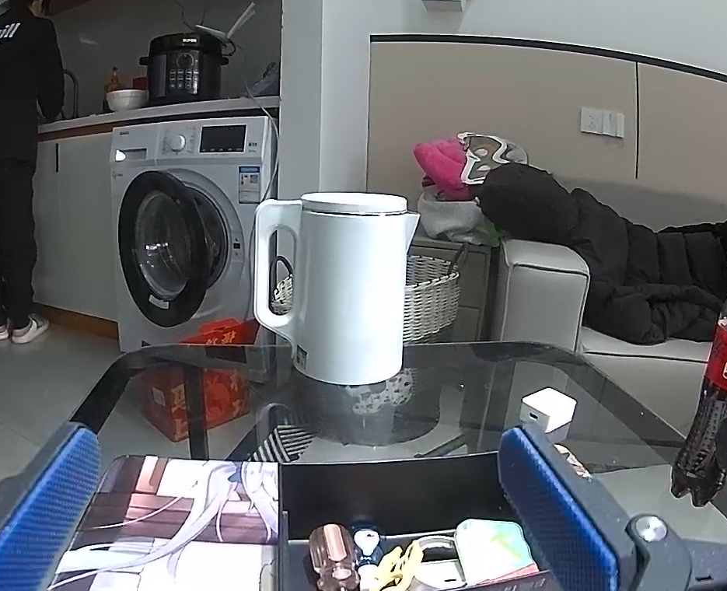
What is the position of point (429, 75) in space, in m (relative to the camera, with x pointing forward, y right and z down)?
(1.660, 0.268, -0.825)

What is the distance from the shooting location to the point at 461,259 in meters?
1.377

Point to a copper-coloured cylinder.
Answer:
[333, 560]

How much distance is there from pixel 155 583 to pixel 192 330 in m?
1.260

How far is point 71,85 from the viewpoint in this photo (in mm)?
2043

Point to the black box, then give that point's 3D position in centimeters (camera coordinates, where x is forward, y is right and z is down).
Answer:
(421,555), at (27.3, 4.1, 16.6)

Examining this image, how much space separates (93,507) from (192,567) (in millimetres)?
104

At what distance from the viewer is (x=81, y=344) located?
5.442 feet

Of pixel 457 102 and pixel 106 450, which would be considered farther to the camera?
pixel 457 102

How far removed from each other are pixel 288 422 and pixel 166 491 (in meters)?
0.164

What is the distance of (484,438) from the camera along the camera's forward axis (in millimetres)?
471

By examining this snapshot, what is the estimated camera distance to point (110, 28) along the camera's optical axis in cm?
190.8

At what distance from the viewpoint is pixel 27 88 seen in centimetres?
139.1

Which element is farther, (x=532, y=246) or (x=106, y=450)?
(x=532, y=246)

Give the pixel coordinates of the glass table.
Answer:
[599,392]

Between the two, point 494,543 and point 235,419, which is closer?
point 494,543

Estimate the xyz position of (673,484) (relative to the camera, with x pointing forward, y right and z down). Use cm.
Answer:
(36.2, 30.5, 17.9)

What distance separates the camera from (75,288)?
1.729m

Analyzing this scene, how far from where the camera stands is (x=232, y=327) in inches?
45.49

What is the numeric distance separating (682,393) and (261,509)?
1.040 m
